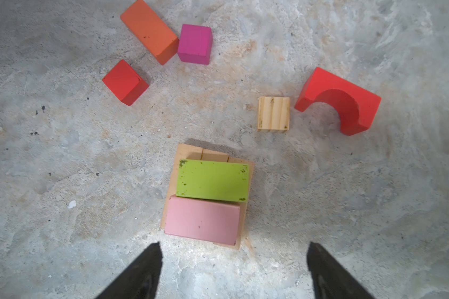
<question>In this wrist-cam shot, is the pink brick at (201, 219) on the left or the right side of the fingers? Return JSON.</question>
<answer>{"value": "left"}</answer>
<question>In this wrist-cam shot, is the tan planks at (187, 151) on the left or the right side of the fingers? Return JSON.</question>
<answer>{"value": "left"}</answer>
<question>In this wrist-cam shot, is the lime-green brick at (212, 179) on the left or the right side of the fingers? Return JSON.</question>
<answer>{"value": "left"}</answer>
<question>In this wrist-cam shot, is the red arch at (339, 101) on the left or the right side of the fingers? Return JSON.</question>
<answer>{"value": "right"}</answer>
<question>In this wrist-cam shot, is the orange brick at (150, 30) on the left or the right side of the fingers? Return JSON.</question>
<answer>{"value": "left"}</answer>
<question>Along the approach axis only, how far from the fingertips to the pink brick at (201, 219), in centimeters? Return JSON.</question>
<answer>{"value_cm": 4.8}</answer>
